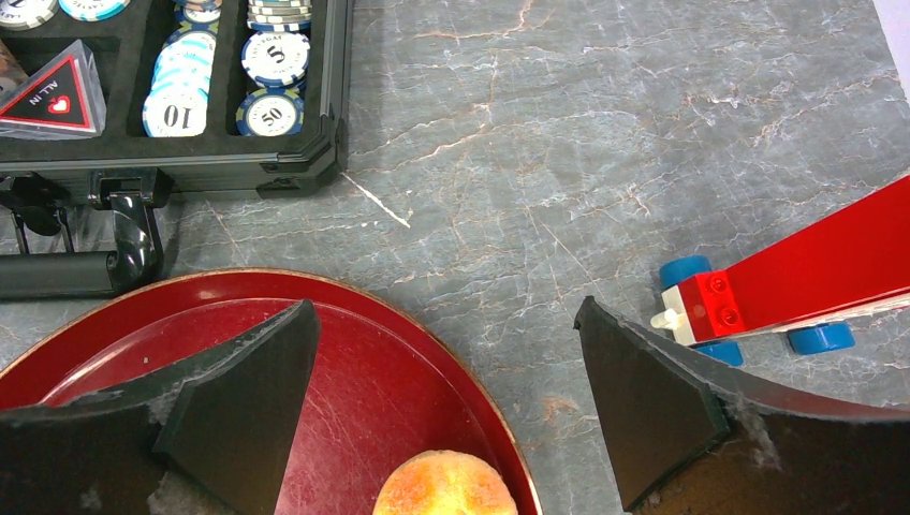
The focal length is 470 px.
> Laying a cloth over one half of the frame, left or right, which half leaves the part of the black case at (311, 161) uncovered?
Right
> To spot the black case at (311, 161) near the beginning of an edge-to-edge sweep of the photo, should the sweep begin at the right or left edge?
Left
